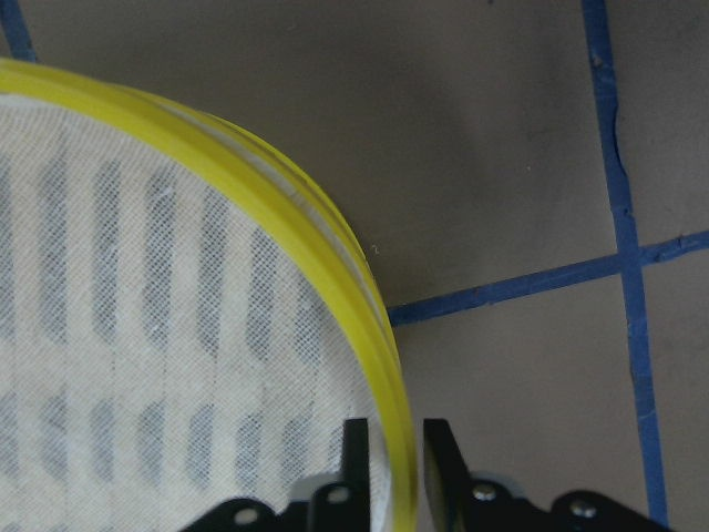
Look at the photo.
(1) How far is the spot at (594,116) away from the spot at (287,285) in cm? Digits only.
Solution: 16.6
(2) What is the true 3D distance from the spot at (90,239) to the spot at (588,229) in cm? Digits only.
Solution: 20.9
(3) I'd like the distance from the camera to the spot at (178,351). Measure in cm. Digits only.
Solution: 15.9
(4) Need the camera-distance difference: the spot at (90,239) minus the spot at (594,502). Measure in cm. Digits only.
Solution: 4.6
